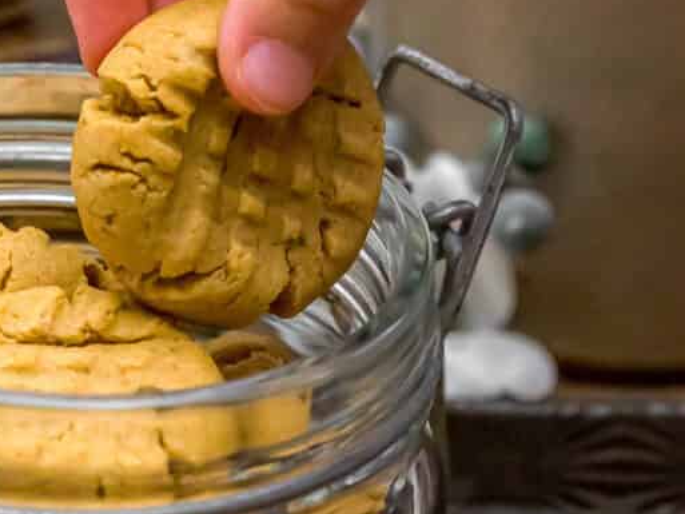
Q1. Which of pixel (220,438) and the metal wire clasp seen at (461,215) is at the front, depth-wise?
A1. pixel (220,438)

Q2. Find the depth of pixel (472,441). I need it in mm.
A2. 552 mm

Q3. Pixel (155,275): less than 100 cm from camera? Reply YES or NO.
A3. YES

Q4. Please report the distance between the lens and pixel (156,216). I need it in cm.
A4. 43.0 cm

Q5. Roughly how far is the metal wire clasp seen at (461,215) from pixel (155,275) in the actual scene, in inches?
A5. 2.5 in

